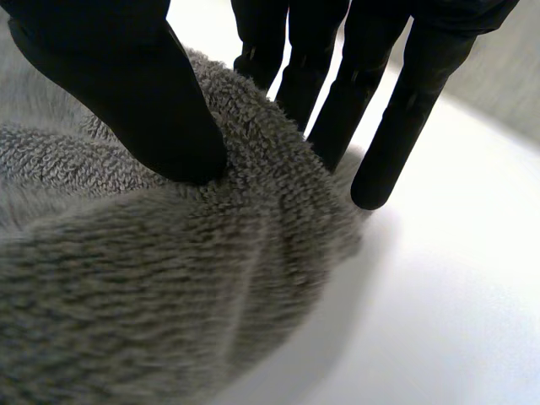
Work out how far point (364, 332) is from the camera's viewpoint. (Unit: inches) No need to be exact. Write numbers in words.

Six inches

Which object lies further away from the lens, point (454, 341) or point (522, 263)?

Point (522, 263)

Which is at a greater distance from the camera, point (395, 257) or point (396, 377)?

Point (395, 257)

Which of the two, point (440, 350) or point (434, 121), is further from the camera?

Point (434, 121)

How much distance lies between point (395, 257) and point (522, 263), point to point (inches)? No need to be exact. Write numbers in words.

Four inches

